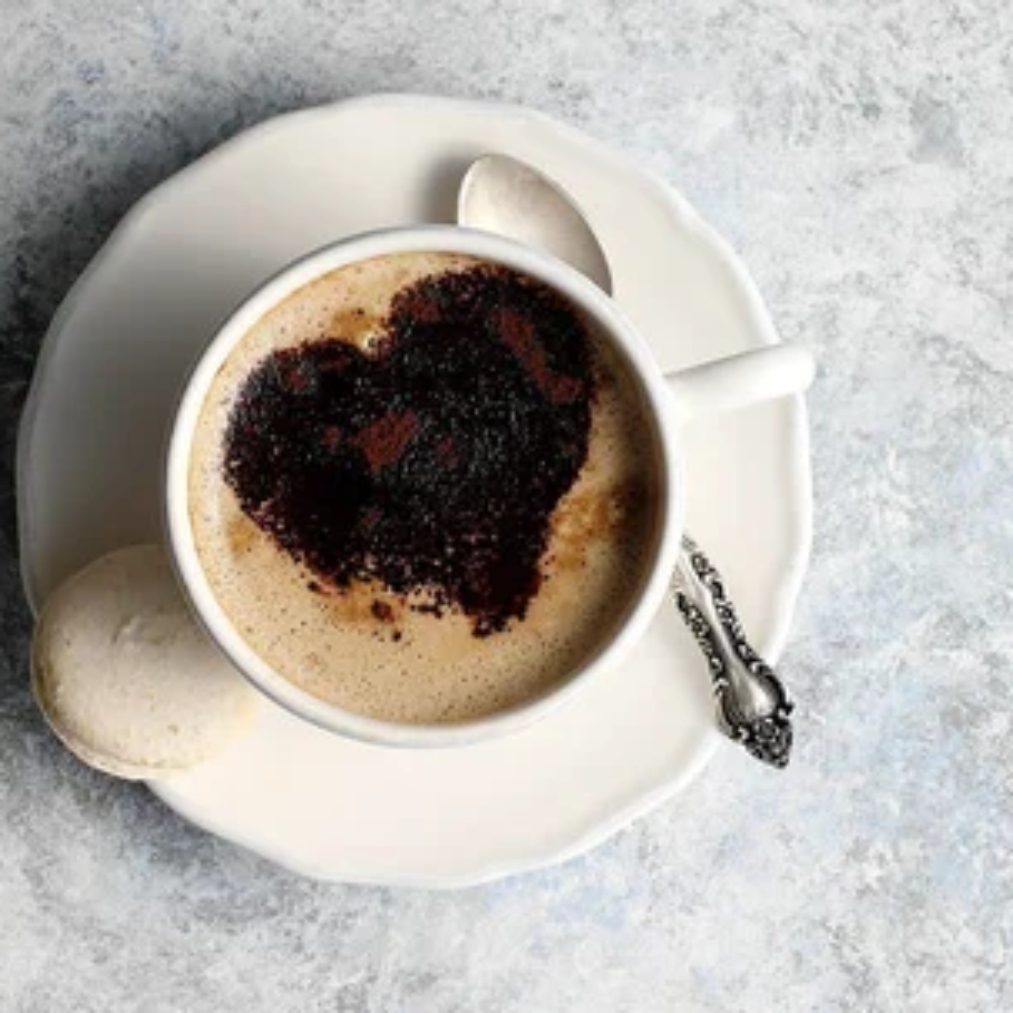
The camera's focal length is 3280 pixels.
Depth estimate for the white coffee cup, please.
[1] 59.2 centimeters
[2] 27.4 centimeters
[3] 12.7 centimeters
=> 1
Find out if the white saucer is farther than 200 centimeters from the camera
[1] No
[2] Yes
=> 1
How far is the ornate silver spoon @ [697, 576] located from the white coffee cup @ [646, 386]?
[1] 9.1 centimeters
[2] 14.8 centimeters
[3] 5.6 centimeters
=> 3
i need the depth for the spot at pixel [446, 138]
[1] 30.1 centimeters
[2] 63.6 centimeters
[3] 14.2 centimeters
[4] 134.4 centimeters
=> 2
Please determine how far apart the white saucer @ [165, 339] and the spot at pixel [717, 1] are.
[1] 8.4 centimeters
[2] 14.1 centimeters
=> 2
How much distance separates the camera from the spot at pixel [867, 773]?
[1] 69.2 centimeters
[2] 8.5 centimeters
[3] 34.4 centimeters
[4] 17.1 centimeters
=> 1
How far from the camera would you say the ornate silver spoon is?
[1] 120.2 centimeters
[2] 33.4 centimeters
[3] 228.0 centimeters
[4] 63.3 centimeters
=> 4
At what distance from the camera does the spot at pixel [717, 1] appear?
[1] 101.6 centimeters
[2] 68.0 centimeters
=> 2
